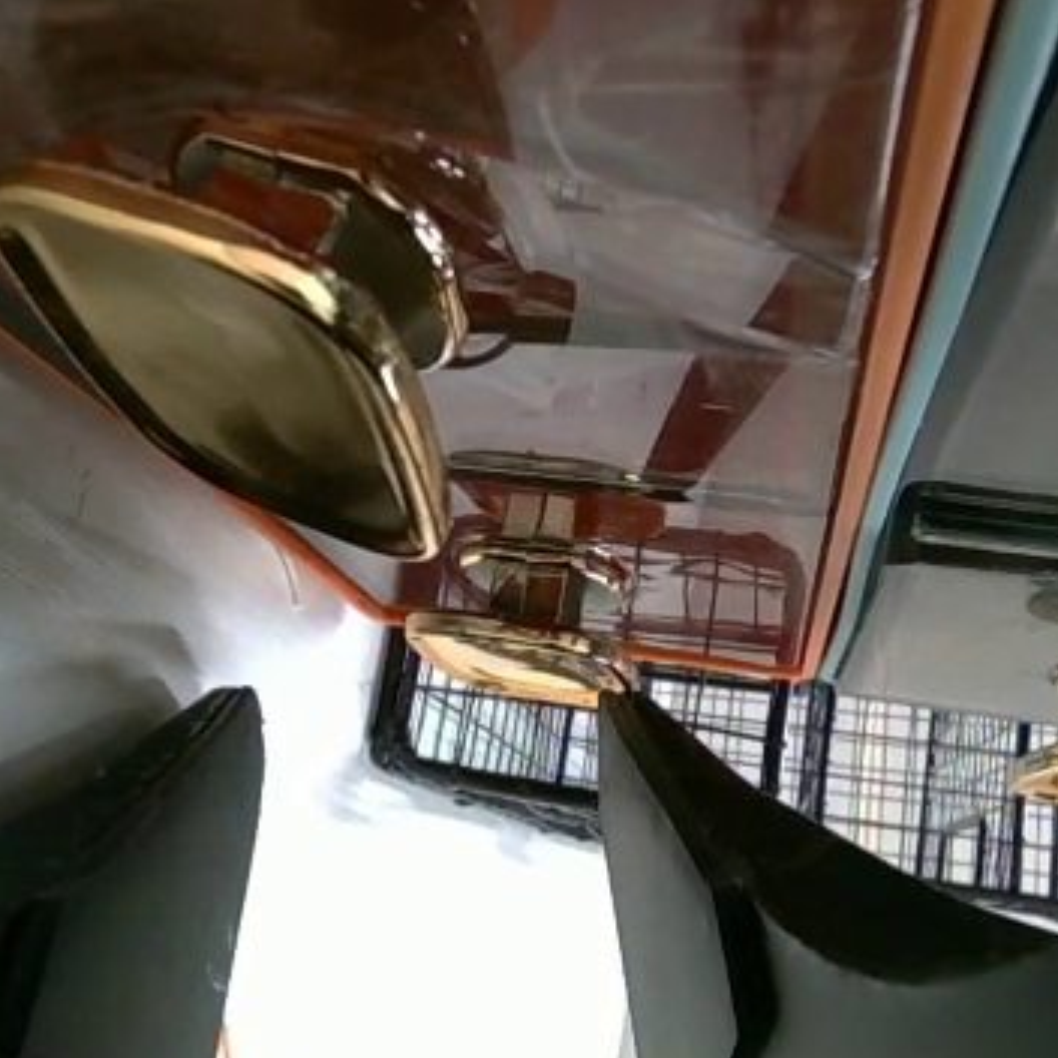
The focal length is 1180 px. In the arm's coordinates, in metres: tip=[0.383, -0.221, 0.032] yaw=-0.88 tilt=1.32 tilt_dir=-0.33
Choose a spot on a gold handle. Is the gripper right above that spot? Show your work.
Gold handle: at (229, 356)
Going straight down, the gripper lands at: (415, 710)
Offset right in the image: about -0.064 m
Offset up in the image: about 0.056 m
Image right, in the arm's axes = (cos(yaw), sin(yaw)) = (cos(-0.88), sin(-0.88)) = (0.637, -0.771)
Image up, in the arm's axes = (-sin(yaw), cos(yaw)) = (0.771, 0.637)
Move = offset right * image right + offset up * image up = -0.064 * (0.637, -0.771) + 0.056 * (0.771, 0.637) = (0.002, 0.085) m
Target = tip + move = (0.383, -0.221) + (0.002, 0.085) = (0.385, -0.136) m
Distance to move = sqrt(0.002^2 + 0.085^2) = 0.085 m
Lined up (within 0.02 m)? 0.085 >= 0.02, so no
